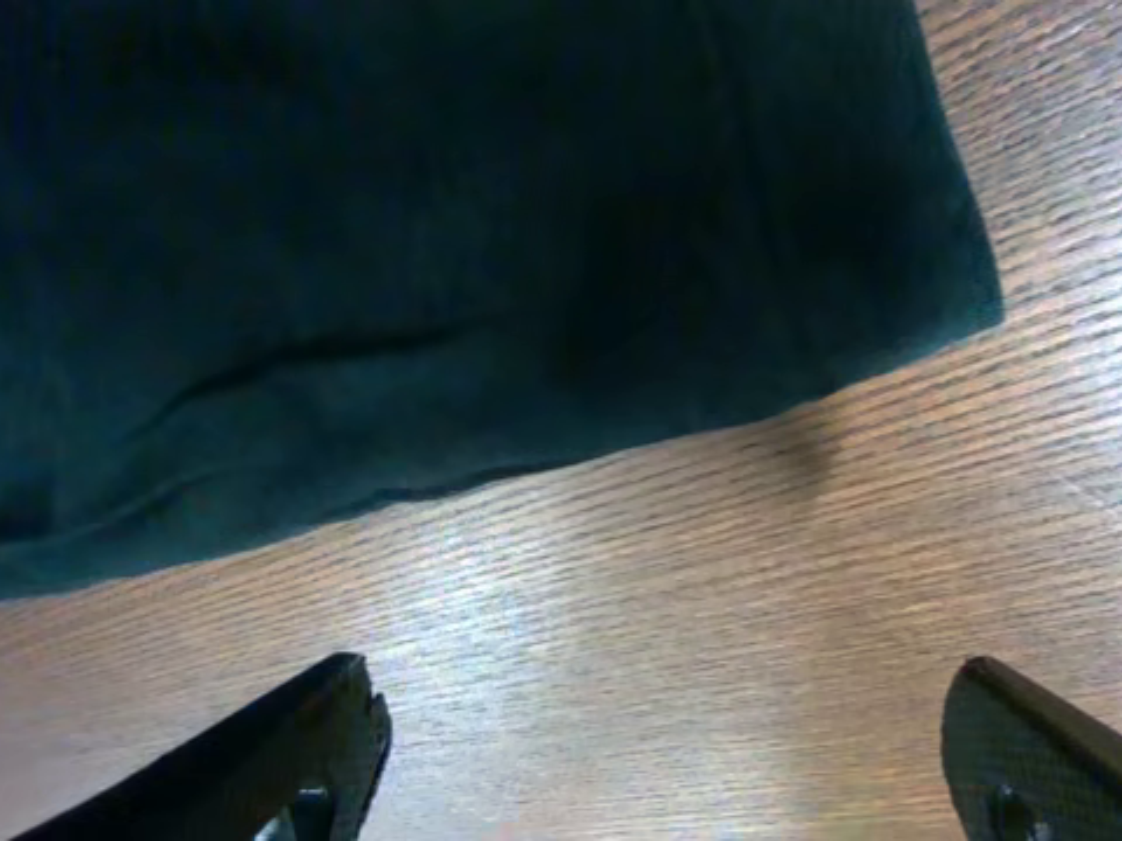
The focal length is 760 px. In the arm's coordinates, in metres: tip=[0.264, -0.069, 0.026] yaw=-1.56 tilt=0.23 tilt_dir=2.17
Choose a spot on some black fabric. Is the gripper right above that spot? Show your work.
Black fabric: at (375, 253)
Spot straight below the gripper: (706, 509)
Gap right in the image ≈ -0.050 m
Gap up in the image ≈ 0.042 m
Image right, in the arm's axes = (cos(yaw), sin(yaw)) = (cos(-1.56), sin(-1.56)) = (0.011, -1.000)
Image up, in the arm's axes = (-sin(yaw), cos(yaw)) = (1.000, 0.011)
Move = gap right × image right + gap up × image up = -0.050 × (0.011, -1.000) + 0.042 × (1.000, 0.011) = (0.041, 0.050) m
Goal = tip + move = (0.264, -0.069) + (0.041, 0.050) = (0.305, -0.019) m
Length of the move = √(0.041² + 0.050²) = 0.065 m
Lined up (within 0.02 m)? 0.065 ≥ 0.02, so no
